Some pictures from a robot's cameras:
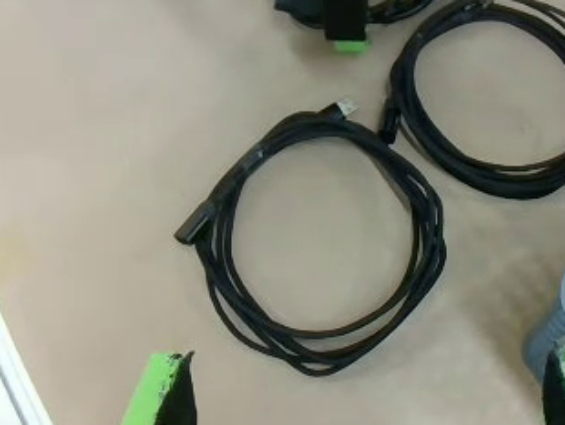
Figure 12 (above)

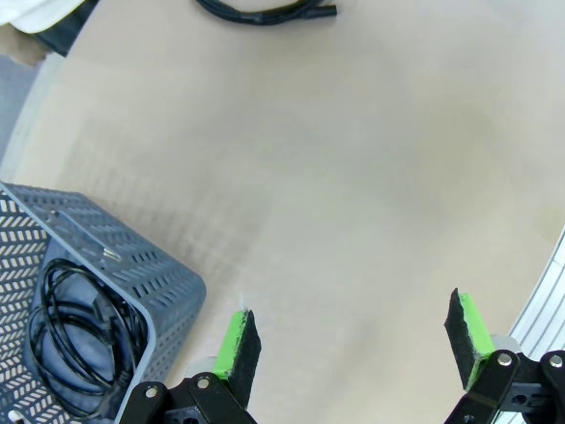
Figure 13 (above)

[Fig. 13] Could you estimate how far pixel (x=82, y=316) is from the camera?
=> 34.8 cm
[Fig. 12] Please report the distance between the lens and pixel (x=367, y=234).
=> 44.3 cm
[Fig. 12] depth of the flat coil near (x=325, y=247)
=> 44.3 cm
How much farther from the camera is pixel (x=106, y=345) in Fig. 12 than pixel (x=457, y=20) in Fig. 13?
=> 14.1 cm
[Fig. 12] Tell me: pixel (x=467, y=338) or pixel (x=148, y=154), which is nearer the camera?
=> Pixel (x=467, y=338)
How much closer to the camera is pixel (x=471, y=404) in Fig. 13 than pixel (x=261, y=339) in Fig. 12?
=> 34.8 cm
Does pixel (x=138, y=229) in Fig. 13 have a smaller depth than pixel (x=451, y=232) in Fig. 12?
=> Yes
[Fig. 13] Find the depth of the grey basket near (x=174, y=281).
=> 28.7 cm
